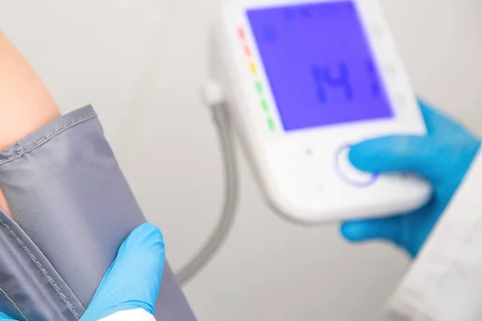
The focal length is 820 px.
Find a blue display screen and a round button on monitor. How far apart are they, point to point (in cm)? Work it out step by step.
Blue display screen: pixel (319, 64), depth ≈ 50.5 cm
Round button on monitor: pixel (352, 171), depth ≈ 49.1 cm
Difference in the image plane ≈ 6.8 cm
Depth difference = 50.5 - 49.1 = 1.4 cm
Straight-line distance = sqrt(difference in the image plane^2 + depth difference^2) = sqrt(6.8^2 + 1.4^2) = 6.9 cm
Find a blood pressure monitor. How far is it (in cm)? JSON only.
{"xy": [315, 97], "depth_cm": 50.1}
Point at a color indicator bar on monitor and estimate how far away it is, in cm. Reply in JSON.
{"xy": [255, 75], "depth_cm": 49.0}
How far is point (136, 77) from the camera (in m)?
0.596
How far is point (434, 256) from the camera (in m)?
0.481
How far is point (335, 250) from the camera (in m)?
0.628
